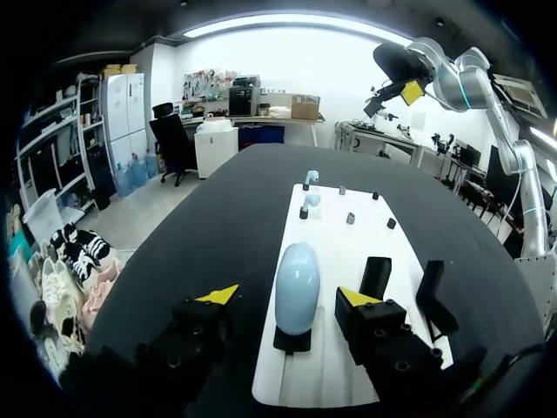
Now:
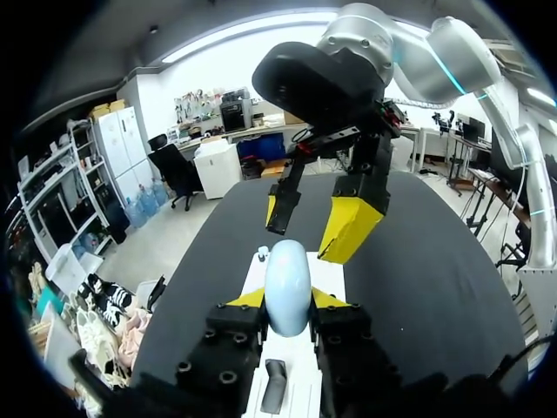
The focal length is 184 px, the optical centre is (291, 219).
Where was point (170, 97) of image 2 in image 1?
[180, 73]
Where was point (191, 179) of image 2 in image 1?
[185, 156]
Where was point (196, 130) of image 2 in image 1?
[199, 109]
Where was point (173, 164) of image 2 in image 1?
[172, 136]
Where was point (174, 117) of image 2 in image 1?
[180, 93]
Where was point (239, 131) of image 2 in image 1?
[244, 117]
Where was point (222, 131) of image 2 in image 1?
[226, 114]
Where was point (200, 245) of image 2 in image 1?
[222, 177]
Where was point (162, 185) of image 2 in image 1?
[155, 157]
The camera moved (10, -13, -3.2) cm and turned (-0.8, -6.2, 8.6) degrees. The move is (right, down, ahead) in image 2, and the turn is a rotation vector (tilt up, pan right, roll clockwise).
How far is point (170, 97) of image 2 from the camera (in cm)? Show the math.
Match in image 1: (180, 73)
Lens distortion: too large to triangulate
Estimated depth ~ 239.5 cm
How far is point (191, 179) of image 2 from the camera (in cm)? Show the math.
Match in image 1: (185, 156)
Lens distortion: too large to triangulate
Estimated depth ~ 215.3 cm
